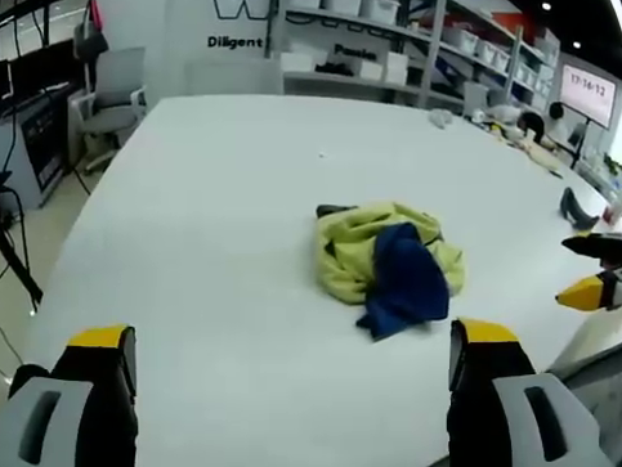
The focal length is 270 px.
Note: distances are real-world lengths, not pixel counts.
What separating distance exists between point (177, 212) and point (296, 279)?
217mm

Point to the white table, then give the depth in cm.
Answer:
[220, 216], 39.8 cm

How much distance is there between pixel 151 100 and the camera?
1.989 m

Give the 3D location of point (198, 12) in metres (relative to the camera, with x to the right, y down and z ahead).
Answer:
(-0.987, -1.980, 1.708)

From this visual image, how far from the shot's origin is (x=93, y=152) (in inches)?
67.43

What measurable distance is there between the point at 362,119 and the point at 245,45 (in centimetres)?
196.8

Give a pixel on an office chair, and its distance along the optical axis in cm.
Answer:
(111, 95), 148.6 cm

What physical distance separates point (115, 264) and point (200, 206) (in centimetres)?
16.7

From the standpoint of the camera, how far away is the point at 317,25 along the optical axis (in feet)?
7.005

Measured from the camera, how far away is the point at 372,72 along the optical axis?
7.100 feet

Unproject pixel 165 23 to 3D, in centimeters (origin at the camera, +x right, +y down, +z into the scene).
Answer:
(-120.3, -173.6, 154.0)

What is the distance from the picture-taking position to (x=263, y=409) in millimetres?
209

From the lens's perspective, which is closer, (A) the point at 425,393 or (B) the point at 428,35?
(A) the point at 425,393

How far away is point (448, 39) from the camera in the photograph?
7.322 feet

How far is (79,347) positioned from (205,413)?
0.177m

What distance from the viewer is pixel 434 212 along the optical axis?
491mm

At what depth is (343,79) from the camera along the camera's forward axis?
2.002 m

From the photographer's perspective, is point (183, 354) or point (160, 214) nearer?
point (183, 354)
